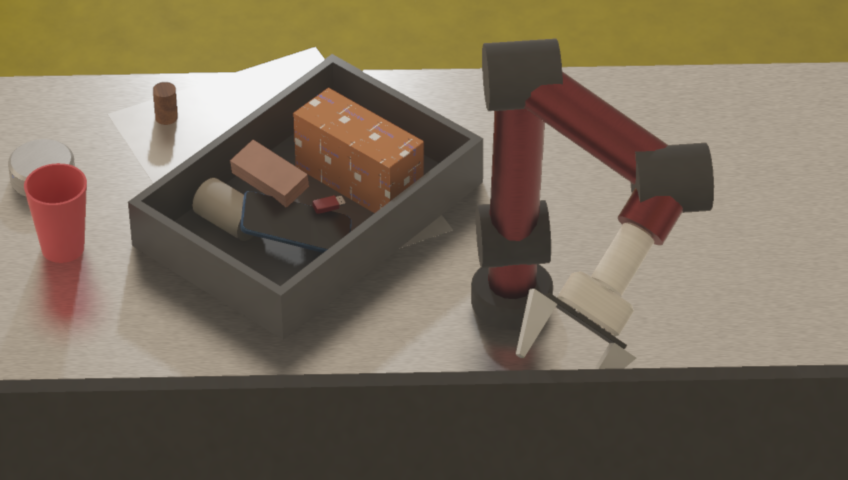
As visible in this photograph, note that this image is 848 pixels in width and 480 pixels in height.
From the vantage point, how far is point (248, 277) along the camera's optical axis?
3.735m

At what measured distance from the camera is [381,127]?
153.70 inches

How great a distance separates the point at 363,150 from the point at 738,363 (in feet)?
1.793

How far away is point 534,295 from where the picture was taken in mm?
3401

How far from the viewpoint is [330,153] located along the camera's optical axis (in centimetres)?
391.7

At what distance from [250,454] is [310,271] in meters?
0.388

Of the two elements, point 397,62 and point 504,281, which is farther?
point 397,62

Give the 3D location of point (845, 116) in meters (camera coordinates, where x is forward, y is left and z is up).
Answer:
(4.060, -0.556, 0.163)

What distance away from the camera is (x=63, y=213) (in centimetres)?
379.4

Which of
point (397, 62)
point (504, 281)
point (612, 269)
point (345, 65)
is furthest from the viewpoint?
point (397, 62)

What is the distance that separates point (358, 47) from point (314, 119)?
4.258ft

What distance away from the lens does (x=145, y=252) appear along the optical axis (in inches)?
152.35

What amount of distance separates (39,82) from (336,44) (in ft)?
3.786

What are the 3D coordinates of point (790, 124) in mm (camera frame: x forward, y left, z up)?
(4049, -482, 152)

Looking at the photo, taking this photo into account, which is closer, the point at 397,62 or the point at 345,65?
the point at 345,65

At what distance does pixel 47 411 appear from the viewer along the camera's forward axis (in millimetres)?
3357

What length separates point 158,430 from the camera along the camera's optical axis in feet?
11.092
